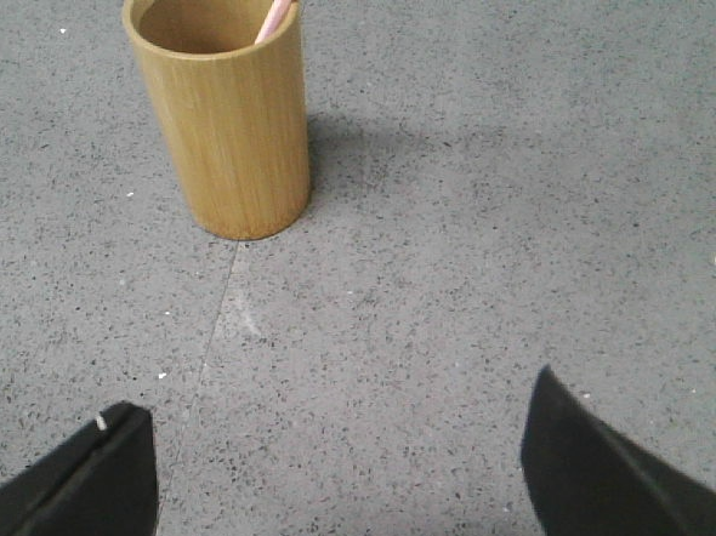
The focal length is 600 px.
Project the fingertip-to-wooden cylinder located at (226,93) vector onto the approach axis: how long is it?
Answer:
around 18.9 cm
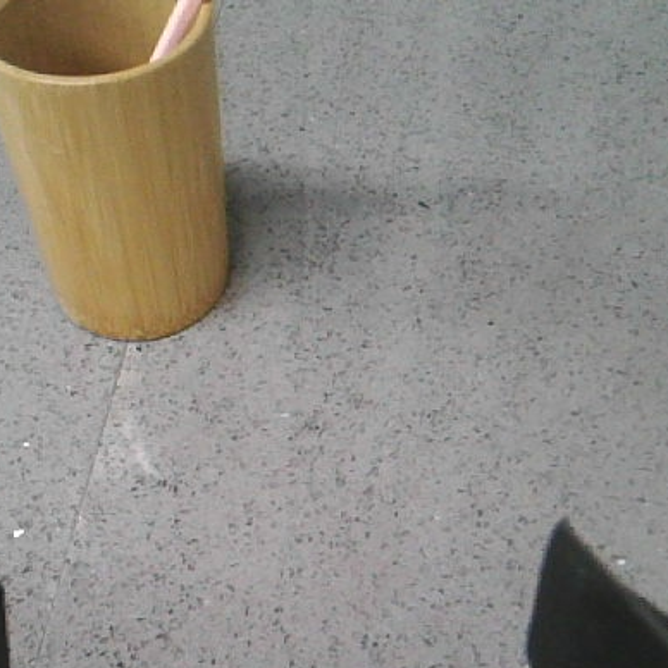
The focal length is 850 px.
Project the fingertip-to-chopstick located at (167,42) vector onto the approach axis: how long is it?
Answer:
around 21.4 cm
